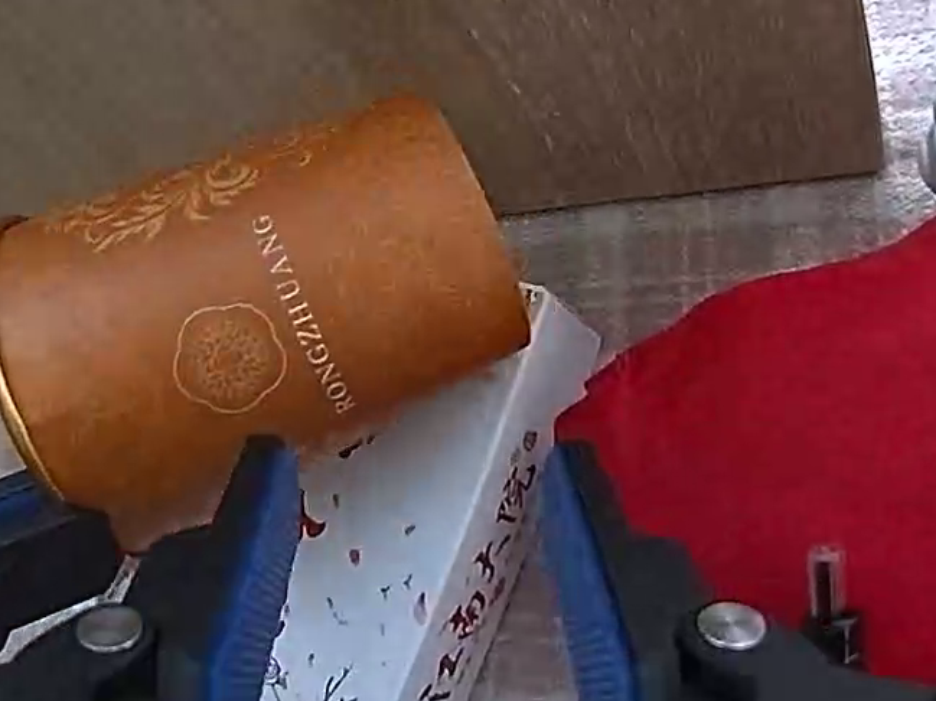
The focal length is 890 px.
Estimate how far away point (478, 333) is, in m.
0.147
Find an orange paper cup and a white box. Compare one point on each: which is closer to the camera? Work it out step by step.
Orange paper cup: at (290, 286), depth ≈ 13.5 cm
White box: at (411, 553), depth ≈ 17.2 cm
Comparison: 13.5 < 17.2
Closer to the camera: orange paper cup
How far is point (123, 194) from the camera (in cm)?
14.8
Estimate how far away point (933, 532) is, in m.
0.113
